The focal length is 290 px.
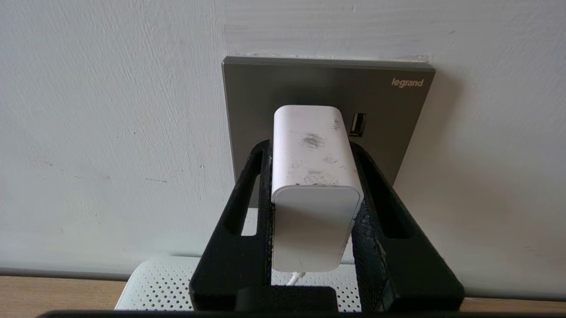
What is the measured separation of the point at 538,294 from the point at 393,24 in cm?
27.0

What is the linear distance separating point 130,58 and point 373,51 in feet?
0.333

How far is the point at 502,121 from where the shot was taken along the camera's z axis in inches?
5.17

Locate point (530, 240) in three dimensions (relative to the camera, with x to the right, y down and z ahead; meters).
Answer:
(0.165, 0.051, 0.190)

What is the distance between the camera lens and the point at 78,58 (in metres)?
0.122

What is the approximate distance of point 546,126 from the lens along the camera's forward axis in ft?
0.434

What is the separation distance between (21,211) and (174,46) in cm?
17.5

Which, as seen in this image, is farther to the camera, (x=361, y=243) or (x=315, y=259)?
(x=315, y=259)

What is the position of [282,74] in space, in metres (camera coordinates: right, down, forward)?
(-0.001, -0.035, 0.112)

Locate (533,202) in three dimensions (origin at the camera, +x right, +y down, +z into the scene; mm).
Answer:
(145, 23, 165)

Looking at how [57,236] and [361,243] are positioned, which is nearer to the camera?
[361,243]

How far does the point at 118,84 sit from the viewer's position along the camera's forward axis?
129 millimetres

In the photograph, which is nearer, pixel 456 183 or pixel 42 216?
pixel 456 183

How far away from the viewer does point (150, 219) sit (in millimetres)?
192

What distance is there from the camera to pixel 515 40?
4.27 inches

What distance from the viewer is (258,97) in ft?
0.391

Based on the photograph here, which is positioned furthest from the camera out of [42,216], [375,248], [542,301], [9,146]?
[542,301]

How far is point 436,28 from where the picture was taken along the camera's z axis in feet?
0.350

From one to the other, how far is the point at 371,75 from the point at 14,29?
0.478 feet

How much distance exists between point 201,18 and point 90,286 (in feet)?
0.771

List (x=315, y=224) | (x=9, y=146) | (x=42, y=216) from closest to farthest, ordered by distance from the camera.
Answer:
(x=315, y=224), (x=9, y=146), (x=42, y=216)

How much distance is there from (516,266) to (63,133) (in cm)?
31.0

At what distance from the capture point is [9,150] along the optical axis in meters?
0.159
